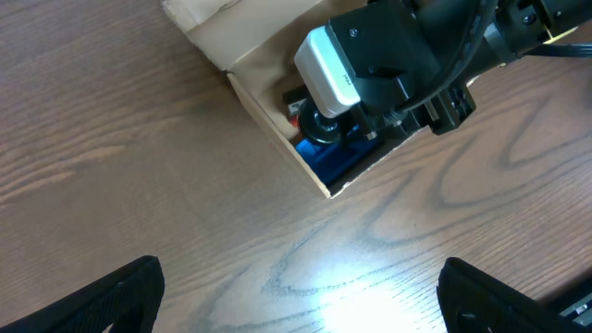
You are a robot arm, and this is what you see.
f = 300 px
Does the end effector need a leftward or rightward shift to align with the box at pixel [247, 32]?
left
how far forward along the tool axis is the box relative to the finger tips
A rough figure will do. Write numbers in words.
twenty-one centimetres
